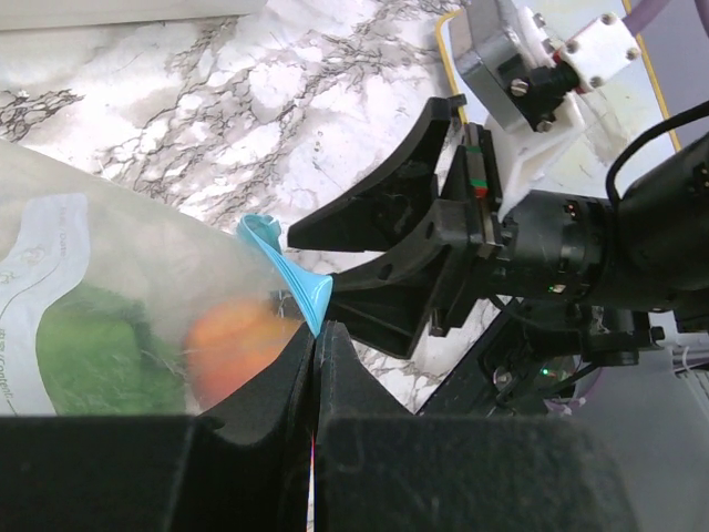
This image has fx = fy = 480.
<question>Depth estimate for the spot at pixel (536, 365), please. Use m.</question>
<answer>0.562 meters.</answer>
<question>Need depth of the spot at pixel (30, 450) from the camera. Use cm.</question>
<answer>3.2 centimeters.</answer>
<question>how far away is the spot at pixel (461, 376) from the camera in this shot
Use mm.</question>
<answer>500 millimeters.</answer>
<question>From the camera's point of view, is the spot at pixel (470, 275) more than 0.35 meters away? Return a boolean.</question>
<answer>False</answer>
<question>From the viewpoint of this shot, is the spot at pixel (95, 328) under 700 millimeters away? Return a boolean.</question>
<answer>True</answer>
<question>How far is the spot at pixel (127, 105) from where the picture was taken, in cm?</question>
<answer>36.8 centimeters.</answer>
